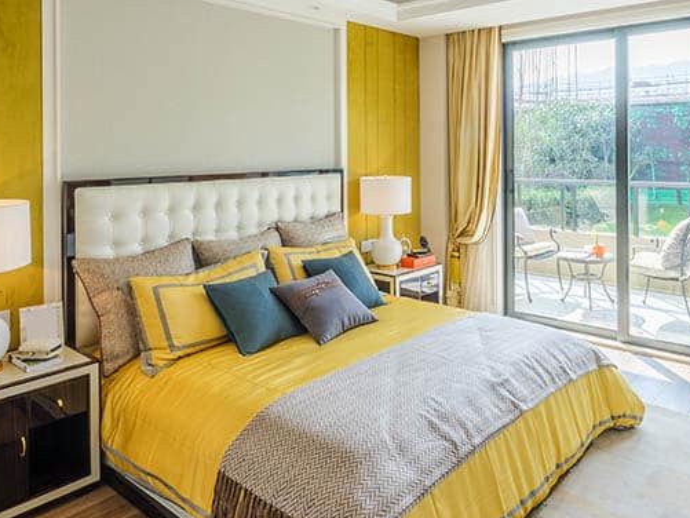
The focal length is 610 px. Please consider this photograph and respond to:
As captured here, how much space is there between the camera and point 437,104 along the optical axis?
204 inches

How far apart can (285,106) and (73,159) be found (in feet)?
4.63

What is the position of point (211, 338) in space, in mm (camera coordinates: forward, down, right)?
(3124, 373, -627)

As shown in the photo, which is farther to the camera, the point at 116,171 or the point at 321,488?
the point at 116,171

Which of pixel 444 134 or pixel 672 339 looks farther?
pixel 444 134

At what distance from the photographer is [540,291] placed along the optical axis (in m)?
5.04

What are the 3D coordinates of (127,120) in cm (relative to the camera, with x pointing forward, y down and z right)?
(350, -76, -117)

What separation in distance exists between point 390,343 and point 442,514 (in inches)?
41.6

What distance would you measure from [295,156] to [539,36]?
2116 millimetres

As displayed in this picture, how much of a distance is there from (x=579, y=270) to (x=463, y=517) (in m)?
3.09

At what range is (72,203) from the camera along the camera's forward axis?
129 inches

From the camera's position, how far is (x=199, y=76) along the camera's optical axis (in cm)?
374

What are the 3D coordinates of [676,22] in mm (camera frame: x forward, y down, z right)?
(3805, -1617, 2269)

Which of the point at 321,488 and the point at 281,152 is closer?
the point at 321,488

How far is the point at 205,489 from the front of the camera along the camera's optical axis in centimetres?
238

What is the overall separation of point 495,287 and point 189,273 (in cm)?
267

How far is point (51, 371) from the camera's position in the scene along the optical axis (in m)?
2.85

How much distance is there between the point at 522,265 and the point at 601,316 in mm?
771

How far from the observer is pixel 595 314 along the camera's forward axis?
470 cm

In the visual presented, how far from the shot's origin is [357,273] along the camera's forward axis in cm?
374

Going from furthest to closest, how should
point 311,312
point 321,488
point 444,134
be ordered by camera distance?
1. point 444,134
2. point 311,312
3. point 321,488

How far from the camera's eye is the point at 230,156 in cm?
396

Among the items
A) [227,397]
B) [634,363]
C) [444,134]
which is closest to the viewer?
[227,397]
